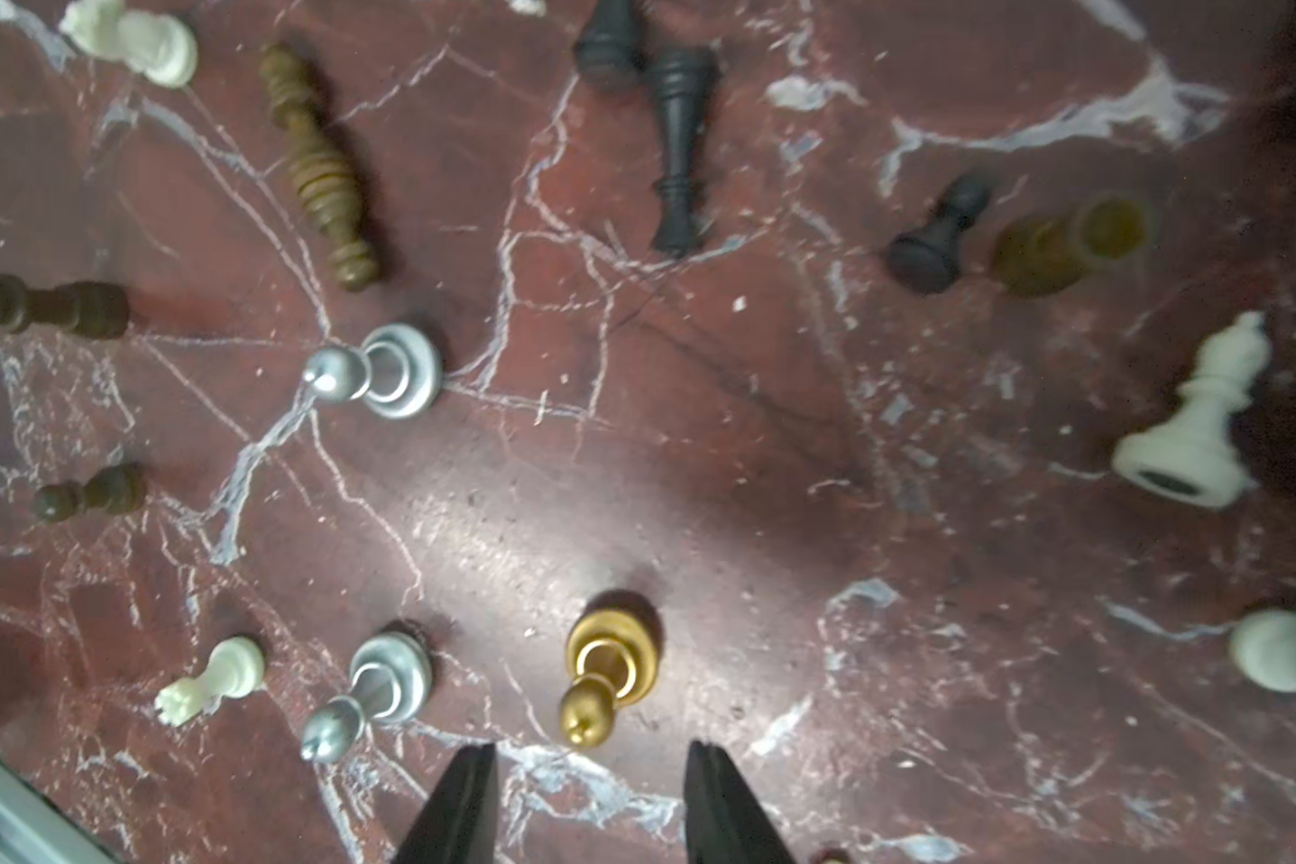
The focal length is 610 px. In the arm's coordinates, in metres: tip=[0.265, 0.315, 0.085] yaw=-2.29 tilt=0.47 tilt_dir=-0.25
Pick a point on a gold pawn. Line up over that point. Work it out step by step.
Gold pawn: at (606, 666)
Going straight down, the gripper lands at: (646, 621)
Error right in the image ~ -0.009 m
Error up in the image ~ -0.009 m
Image right, in the arm's axes = (cos(yaw), sin(yaw)) = (cos(-2.29), sin(-2.29)) = (-0.659, -0.752)
Image up, in the arm's axes = (-sin(yaw), cos(yaw)) = (0.752, -0.659)
Move = error right * image right + error up * image up = -0.009 * (-0.659, -0.752) + (-0.009) * (0.752, -0.659) = (-0.001, 0.013) m
Goal = tip + move = (0.265, 0.315) + (-0.001, 0.013) = (0.264, 0.328) m
Length of the move = sqrt((-0.001)**2 + 0.013**2) = 0.013 m
Already lined up (within 0.02 m)? 0.013 < 0.02, so yes
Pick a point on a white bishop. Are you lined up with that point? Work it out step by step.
White bishop: at (1197, 420)
Going straight down, the gripper lands at: (646, 621)
Error right in the image ~ 0.114 m
Error up in the image ~ 0.052 m
Image right, in the arm's axes = (cos(yaw), sin(yaw)) = (cos(-2.29), sin(-2.29)) = (-0.659, -0.752)
Image up, in the arm's axes = (-sin(yaw), cos(yaw)) = (0.752, -0.659)
Move = error right * image right + error up * image up = 0.114 * (-0.659, -0.752) + 0.052 * (0.752, -0.659) = (-0.036, -0.120) m
Goal = tip + move = (0.265, 0.315) + (-0.036, -0.120) = (0.229, 0.195) m
Length of the move = sqrt((-0.036)**2 + (-0.120)**2) = 0.125 m
Lined up (within 0.02 m)? 0.125 >= 0.02, so no
